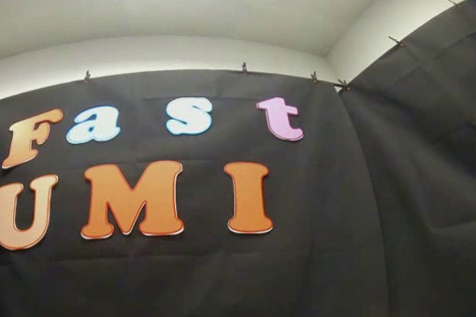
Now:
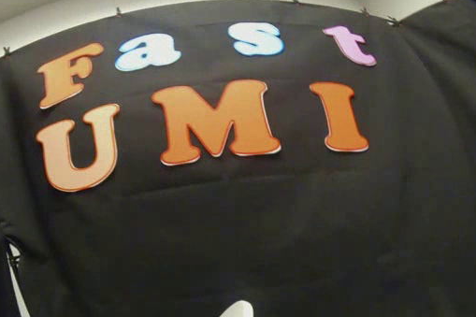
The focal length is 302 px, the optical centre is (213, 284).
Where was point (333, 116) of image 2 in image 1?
[241, 197]
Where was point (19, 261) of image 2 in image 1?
out of view
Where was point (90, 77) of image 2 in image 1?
[45, 144]
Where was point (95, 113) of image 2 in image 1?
[40, 181]
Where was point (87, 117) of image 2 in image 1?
[33, 184]
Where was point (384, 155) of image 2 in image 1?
[289, 236]
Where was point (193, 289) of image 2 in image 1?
out of view
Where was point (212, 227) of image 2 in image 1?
[115, 297]
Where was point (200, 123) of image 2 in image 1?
[117, 202]
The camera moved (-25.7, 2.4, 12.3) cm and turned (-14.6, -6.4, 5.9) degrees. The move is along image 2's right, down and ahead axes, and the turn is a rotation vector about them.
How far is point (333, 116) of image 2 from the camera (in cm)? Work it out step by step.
Match in image 1: (241, 197)
Lens distortion: too large to triangulate
Depth by eye ~ 84.0 cm
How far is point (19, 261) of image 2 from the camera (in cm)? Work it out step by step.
Match in image 1: out of view, so can't triangulate
Depth by eye ~ 118.3 cm
